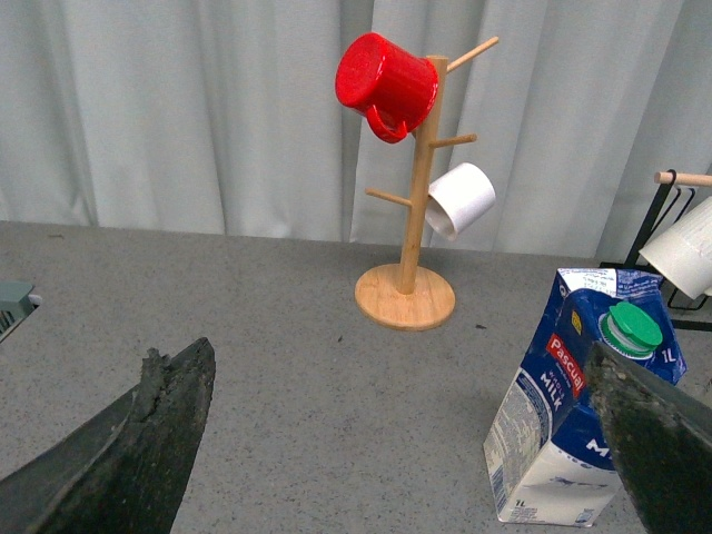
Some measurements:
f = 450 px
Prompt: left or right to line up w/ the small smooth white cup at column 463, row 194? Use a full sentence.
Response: Relative to the end effector, the small smooth white cup at column 463, row 194 falls on the right.

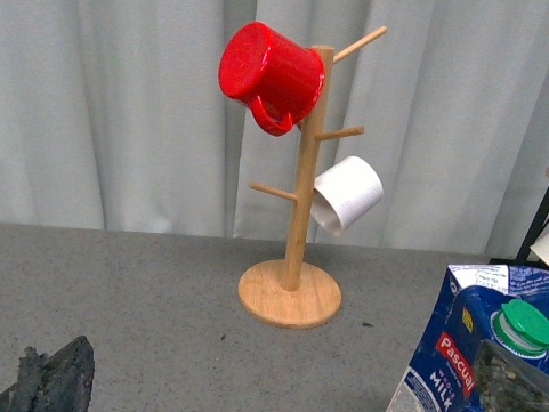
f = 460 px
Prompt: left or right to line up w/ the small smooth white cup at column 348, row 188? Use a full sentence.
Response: Relative to the end effector, the small smooth white cup at column 348, row 188 falls on the right.

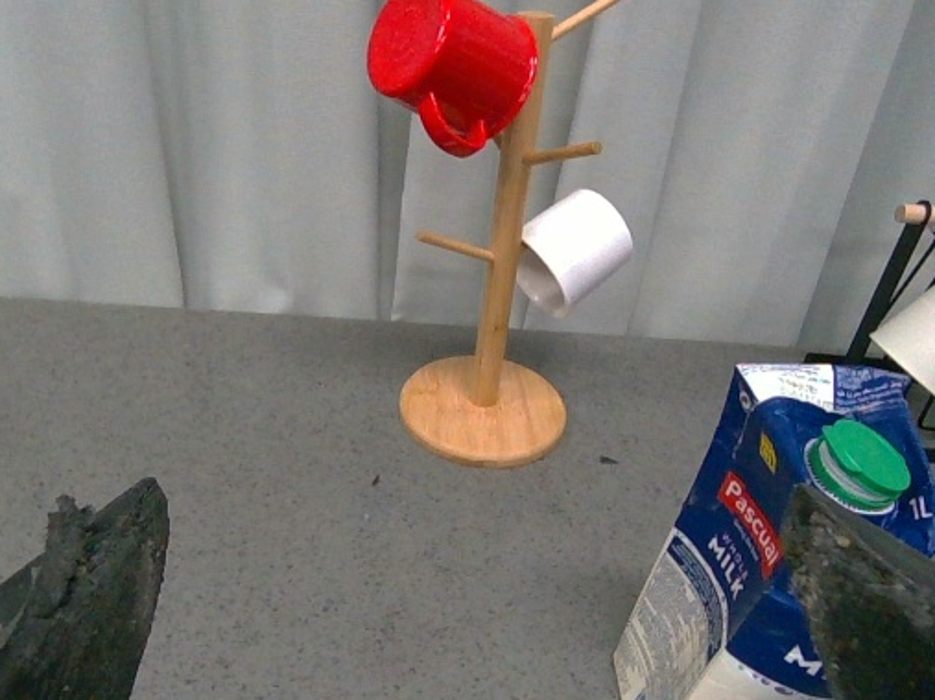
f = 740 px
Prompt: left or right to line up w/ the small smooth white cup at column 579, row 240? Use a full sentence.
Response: Relative to the end effector, the small smooth white cup at column 579, row 240 falls on the right.

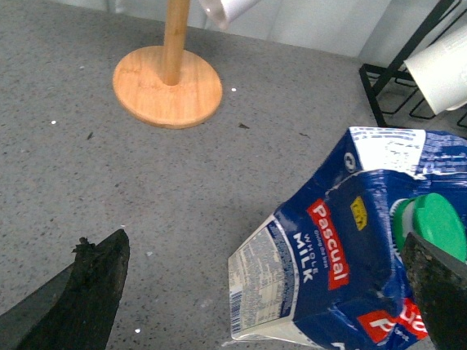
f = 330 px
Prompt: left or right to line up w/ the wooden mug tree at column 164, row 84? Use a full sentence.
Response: Relative to the end effector, the wooden mug tree at column 164, row 84 falls on the left.

